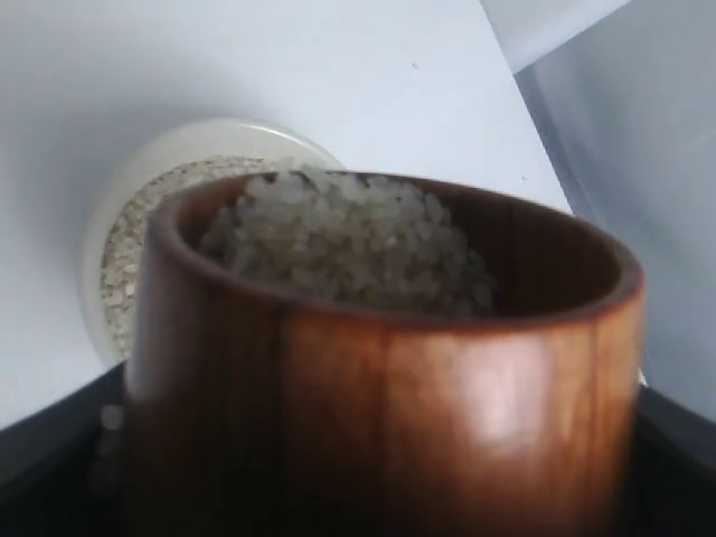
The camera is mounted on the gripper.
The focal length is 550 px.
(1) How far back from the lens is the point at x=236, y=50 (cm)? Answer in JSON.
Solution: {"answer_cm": 29.8}
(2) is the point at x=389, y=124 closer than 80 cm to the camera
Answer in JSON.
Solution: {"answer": true}
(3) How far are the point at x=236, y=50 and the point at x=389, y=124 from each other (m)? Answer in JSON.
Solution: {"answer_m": 0.101}
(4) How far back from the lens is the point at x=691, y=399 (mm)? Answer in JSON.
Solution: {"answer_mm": 457}
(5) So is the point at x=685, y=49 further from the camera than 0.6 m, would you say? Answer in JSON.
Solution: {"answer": false}
